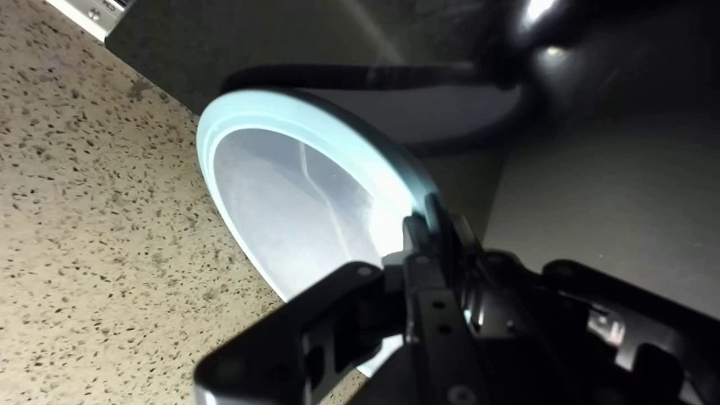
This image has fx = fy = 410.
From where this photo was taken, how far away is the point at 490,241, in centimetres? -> About 27.3 centimetres.
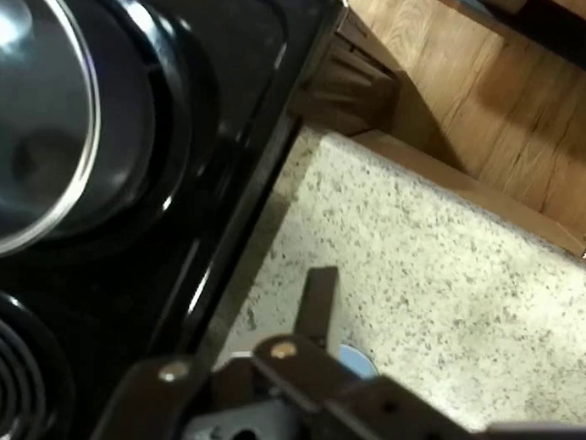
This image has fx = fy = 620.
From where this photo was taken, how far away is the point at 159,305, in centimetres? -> About 48.9 centimetres.
